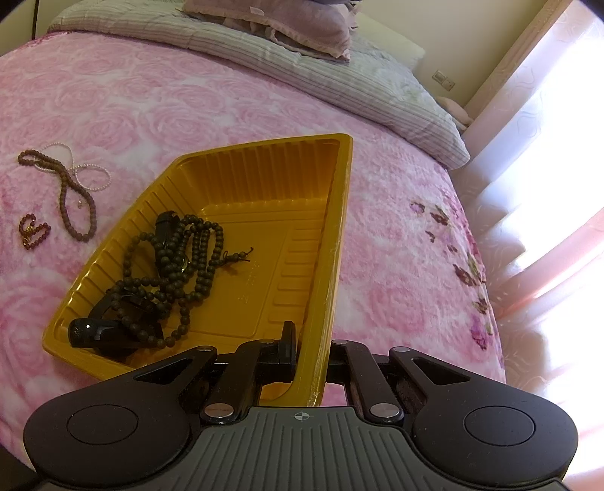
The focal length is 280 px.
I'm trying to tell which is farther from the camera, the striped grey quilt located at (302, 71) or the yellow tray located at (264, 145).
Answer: striped grey quilt
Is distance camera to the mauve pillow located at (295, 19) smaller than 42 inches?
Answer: yes
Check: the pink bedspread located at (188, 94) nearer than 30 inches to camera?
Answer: yes
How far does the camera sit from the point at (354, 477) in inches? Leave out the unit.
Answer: 1.4
